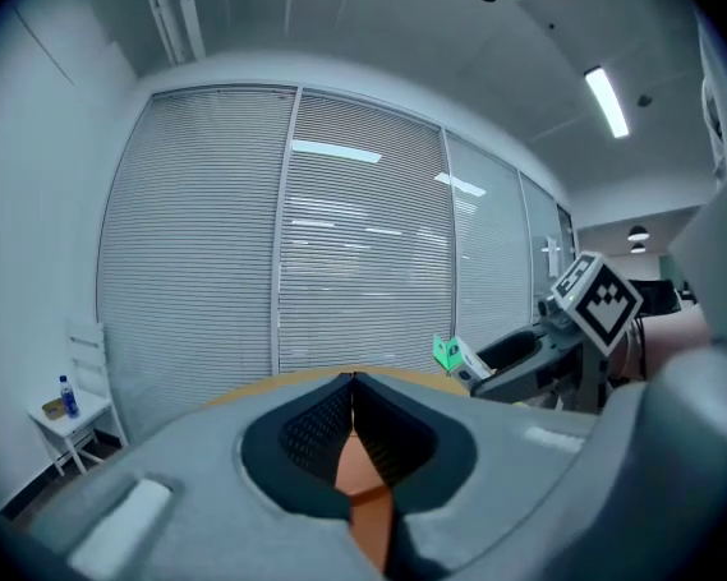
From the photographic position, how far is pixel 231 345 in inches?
32.42

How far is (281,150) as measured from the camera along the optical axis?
86.9cm

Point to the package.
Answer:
[450, 354]

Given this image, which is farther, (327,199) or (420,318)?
(420,318)

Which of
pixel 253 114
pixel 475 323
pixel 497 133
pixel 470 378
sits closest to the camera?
pixel 470 378

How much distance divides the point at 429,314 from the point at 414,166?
0.999m

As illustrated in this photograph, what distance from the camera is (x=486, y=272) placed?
4.472 ft

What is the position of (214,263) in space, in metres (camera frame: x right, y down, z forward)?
(-0.727, -0.124, 0.789)

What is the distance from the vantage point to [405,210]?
112.0 centimetres

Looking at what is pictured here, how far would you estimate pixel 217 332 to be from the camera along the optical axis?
800 millimetres

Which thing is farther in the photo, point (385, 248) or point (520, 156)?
point (520, 156)

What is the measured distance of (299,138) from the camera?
2.930 ft

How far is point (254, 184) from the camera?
0.836 m

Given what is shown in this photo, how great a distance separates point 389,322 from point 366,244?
46.1 centimetres

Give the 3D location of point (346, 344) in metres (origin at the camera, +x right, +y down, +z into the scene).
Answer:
(-0.088, 0.289, 1.015)

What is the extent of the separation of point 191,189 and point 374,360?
1.384 metres

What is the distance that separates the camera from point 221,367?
0.803 metres

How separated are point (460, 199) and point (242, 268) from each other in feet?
4.945
